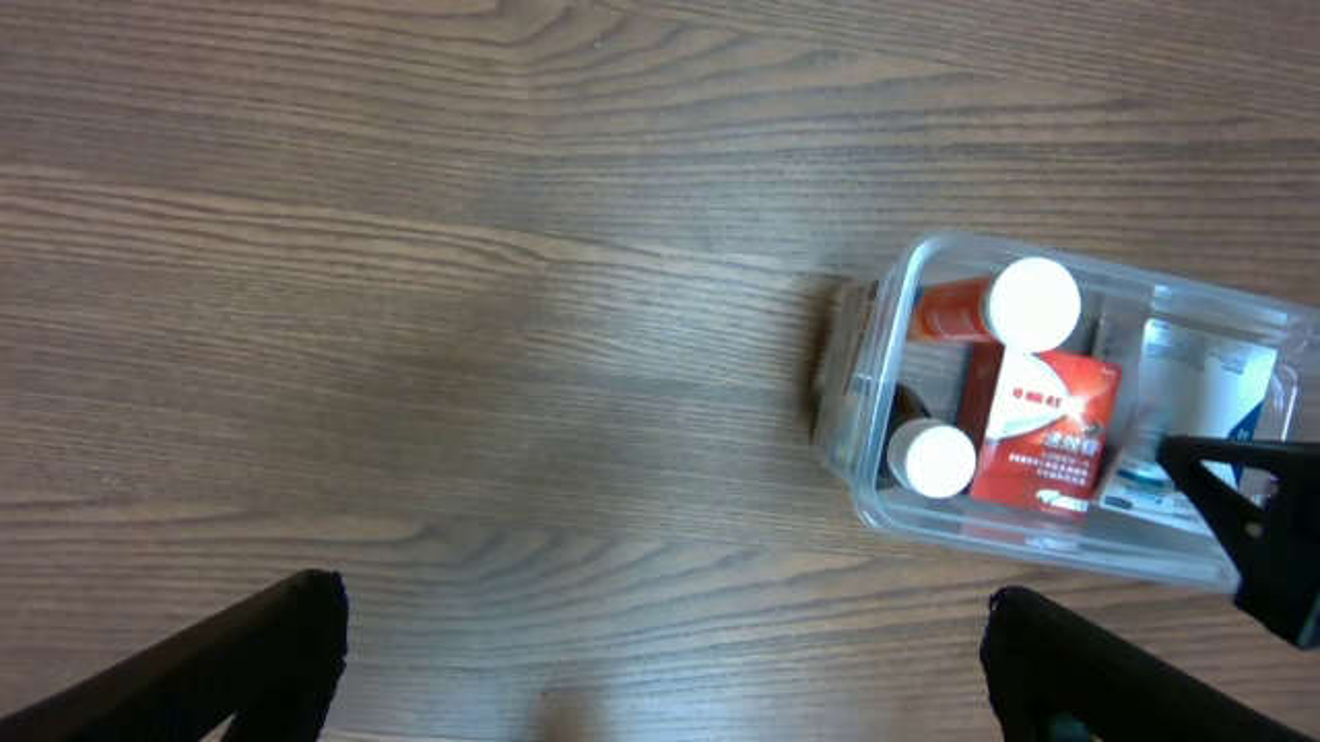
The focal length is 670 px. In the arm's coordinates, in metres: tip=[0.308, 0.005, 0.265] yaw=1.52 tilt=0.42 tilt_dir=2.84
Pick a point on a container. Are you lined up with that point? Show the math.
Container: pixel (1116, 545)
Spot straight below the gripper: (605, 409)
Error right in the picture ~ 0.252 m
Error up in the picture ~ -0.062 m
Picture right, in the arm's axes = (cos(yaw), sin(yaw)) = (cos(1.52), sin(1.52)) = (0.051, 0.999)
Picture up, in the arm's axes = (-sin(yaw), cos(yaw)) = (-0.999, 0.051)
Move = error right * picture right + error up * picture up = 0.252 * (0.051, 0.999) + (-0.062) * (-0.999, 0.051) = (0.075, 0.249) m
Goal = tip + move = (0.308, 0.005) + (0.075, 0.249) = (0.383, 0.254) m
Length of the move = sqrt(0.075**2 + 0.249**2) = 0.260 m
Lined up (within 0.02 m)? 0.260 >= 0.02, so no
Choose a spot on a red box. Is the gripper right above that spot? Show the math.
Red box: pixel (1038, 398)
Spot straight below the gripper: (605, 409)
Error right in the picture ~ 0.226 m
Error up in the picture ~ 0.008 m
Picture right, in the arm's axes = (cos(yaw), sin(yaw)) = (cos(1.52), sin(1.52)) = (0.051, 0.999)
Picture up, in the arm's axes = (-sin(yaw), cos(yaw)) = (-0.999, 0.051)
Move = error right * picture right + error up * picture up = 0.226 * (0.051, 0.999) + 0.008 * (-0.999, 0.051) = (0.004, 0.226) m
Goal = tip + move = (0.308, 0.005) + (0.004, 0.226) = (0.312, 0.231) m
Length of the move = sqrt(0.004**2 + 0.226**2) = 0.226 m
Lined up (within 0.02 m)? 0.226 >= 0.02, so no
